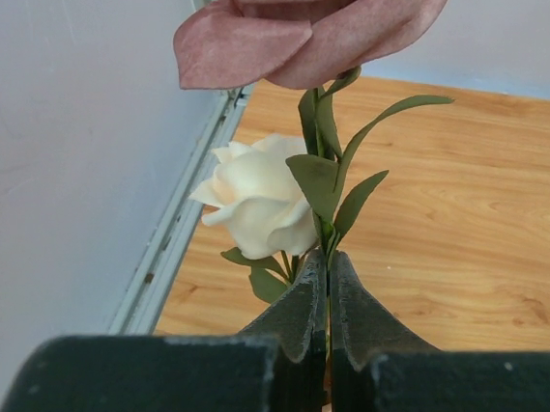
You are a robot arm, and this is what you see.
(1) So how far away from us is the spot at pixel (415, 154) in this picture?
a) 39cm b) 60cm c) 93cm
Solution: a
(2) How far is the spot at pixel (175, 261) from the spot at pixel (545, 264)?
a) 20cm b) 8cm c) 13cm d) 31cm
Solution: d
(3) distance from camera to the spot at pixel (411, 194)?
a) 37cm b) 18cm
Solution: a
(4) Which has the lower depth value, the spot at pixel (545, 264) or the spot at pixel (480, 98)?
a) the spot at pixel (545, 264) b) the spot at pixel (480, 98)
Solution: a
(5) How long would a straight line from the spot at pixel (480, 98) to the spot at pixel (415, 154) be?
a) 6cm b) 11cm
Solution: b
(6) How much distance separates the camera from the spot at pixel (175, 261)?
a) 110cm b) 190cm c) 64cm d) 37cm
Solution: d
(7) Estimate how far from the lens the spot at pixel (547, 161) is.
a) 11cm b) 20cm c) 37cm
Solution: c
